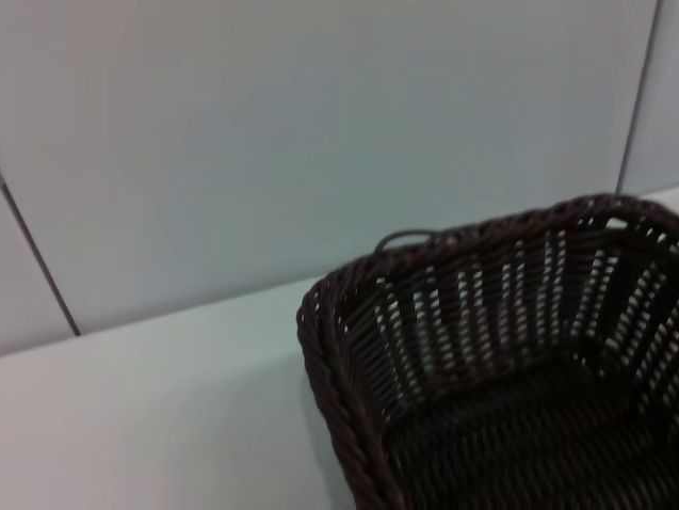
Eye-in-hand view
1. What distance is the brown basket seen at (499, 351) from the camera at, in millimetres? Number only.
436
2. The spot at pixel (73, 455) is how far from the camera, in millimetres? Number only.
422
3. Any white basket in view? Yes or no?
No
